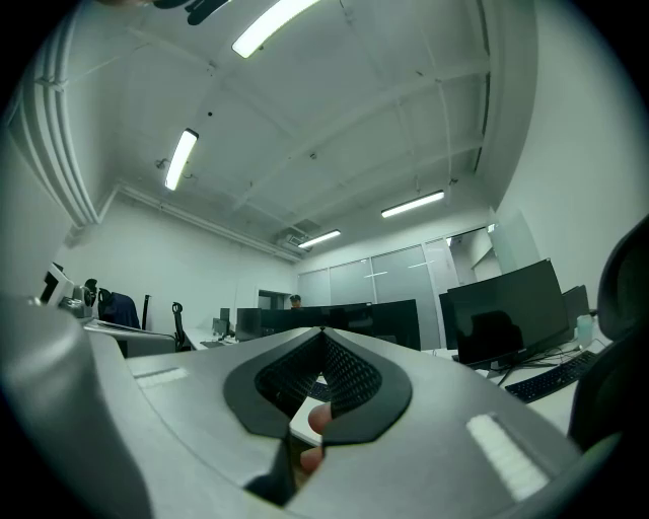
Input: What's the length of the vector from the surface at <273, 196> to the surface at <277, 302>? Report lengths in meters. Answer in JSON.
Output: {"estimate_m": 2.99}
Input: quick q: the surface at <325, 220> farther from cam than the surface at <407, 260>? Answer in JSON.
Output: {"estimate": true}
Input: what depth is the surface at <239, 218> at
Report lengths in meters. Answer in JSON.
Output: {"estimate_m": 3.53}
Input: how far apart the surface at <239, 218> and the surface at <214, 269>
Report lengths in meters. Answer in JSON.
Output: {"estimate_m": 1.40}
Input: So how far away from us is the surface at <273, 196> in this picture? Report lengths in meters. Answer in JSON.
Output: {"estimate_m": 3.09}
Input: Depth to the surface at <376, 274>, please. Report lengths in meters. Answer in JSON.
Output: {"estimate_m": 3.23}
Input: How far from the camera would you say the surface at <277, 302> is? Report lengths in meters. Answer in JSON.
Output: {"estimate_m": 4.36}
